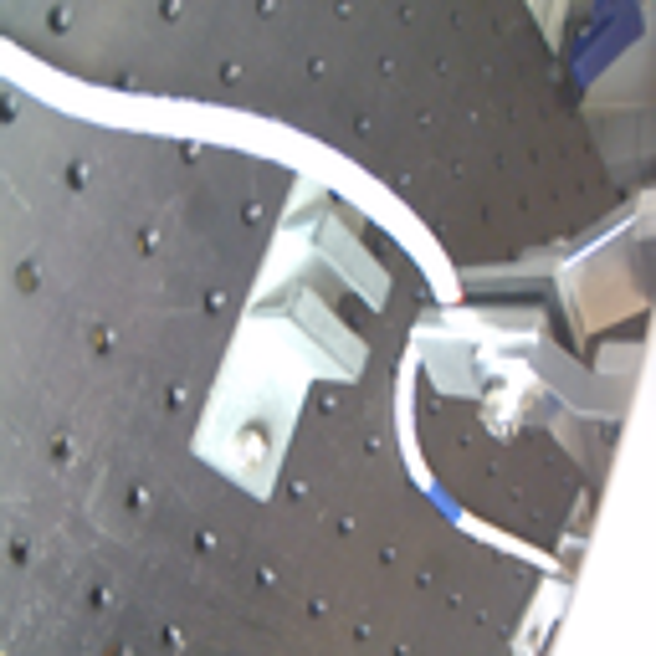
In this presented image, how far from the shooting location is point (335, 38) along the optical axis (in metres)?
0.190

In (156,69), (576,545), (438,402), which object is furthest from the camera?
(576,545)

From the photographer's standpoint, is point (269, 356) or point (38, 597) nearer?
point (38, 597)

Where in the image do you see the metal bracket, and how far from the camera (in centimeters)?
[279, 361], 17.1 centimeters

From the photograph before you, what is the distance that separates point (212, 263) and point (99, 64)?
5.6 cm

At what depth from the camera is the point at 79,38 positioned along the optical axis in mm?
135

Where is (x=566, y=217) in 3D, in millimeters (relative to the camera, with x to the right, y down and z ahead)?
(142, -48, 292)

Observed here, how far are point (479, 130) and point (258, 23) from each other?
0.119 m

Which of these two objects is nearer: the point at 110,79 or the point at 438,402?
the point at 110,79

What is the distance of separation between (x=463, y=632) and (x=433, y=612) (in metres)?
0.027

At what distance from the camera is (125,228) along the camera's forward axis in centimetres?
14.5

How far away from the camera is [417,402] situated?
214 mm

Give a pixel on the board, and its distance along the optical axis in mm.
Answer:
(105, 489), 140 mm

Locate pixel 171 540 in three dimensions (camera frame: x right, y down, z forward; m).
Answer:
(-0.045, 0.048, 0.151)

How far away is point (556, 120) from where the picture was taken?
11.35 inches

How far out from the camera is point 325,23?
188 mm

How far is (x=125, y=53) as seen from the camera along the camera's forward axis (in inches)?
5.65

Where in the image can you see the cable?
(181, 135)

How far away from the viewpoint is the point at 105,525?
5.49 inches

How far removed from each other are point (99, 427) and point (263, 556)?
63mm
